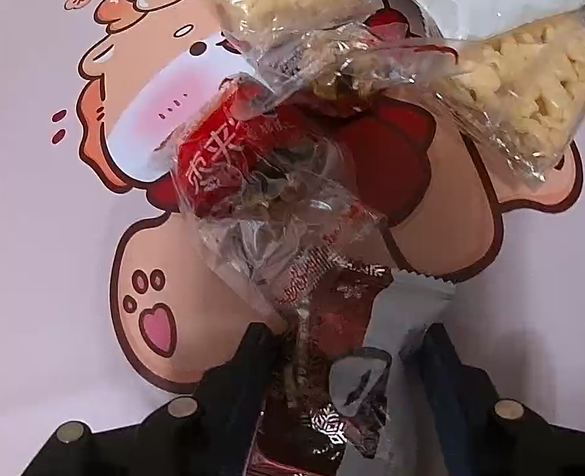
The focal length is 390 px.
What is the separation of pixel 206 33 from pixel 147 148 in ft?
0.23

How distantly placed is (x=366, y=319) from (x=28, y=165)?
0.18m

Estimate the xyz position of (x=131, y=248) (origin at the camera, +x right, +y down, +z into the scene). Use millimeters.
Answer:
(-63, 4, 144)

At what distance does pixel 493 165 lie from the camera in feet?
0.45

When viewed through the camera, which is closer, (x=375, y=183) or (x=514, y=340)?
(x=514, y=340)

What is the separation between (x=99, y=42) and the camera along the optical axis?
187 mm

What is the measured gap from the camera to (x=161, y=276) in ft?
0.46

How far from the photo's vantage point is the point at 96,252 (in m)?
0.15

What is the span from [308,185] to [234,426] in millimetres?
72

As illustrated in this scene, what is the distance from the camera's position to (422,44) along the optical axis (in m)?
0.11

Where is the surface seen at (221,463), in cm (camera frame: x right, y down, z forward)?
(-1.6, 4.5, 6.9)

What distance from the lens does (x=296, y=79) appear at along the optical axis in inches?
4.49

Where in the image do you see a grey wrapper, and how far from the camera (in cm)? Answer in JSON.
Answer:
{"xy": [393, 313], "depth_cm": 11.1}

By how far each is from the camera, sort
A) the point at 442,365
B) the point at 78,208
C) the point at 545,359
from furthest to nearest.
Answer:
the point at 78,208 → the point at 545,359 → the point at 442,365

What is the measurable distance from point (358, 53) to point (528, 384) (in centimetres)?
12.7

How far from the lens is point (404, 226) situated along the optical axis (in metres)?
0.13

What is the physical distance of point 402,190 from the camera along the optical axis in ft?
0.45

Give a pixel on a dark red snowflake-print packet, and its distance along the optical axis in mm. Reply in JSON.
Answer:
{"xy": [324, 414], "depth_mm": 106}

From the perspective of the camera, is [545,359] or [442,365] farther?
[545,359]
